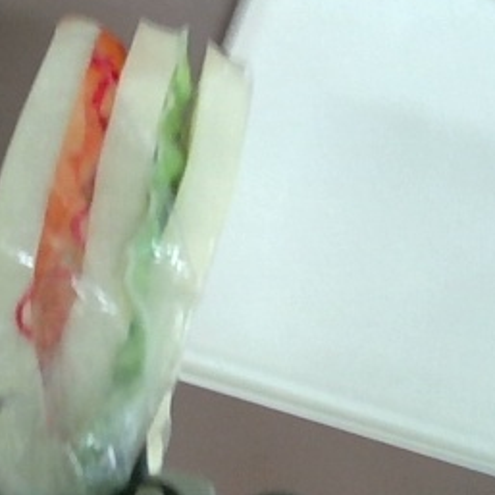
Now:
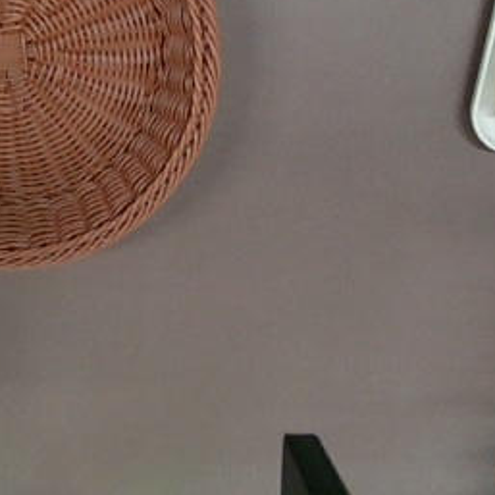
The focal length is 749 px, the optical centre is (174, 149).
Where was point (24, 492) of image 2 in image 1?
out of view
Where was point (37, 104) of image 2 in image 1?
out of view
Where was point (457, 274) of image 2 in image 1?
out of view
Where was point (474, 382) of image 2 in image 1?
out of view
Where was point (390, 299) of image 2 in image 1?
out of view
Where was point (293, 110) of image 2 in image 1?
out of view
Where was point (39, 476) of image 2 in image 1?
out of view
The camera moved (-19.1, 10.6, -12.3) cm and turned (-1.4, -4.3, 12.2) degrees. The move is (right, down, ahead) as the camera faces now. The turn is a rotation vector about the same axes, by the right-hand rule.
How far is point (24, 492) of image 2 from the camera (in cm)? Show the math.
Match in image 1: out of view, so can't triangulate
Depth by eye ≈ 64.3 cm
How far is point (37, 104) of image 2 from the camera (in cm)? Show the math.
Match in image 1: out of view, so can't triangulate
Depth by eye ≈ 52.9 cm
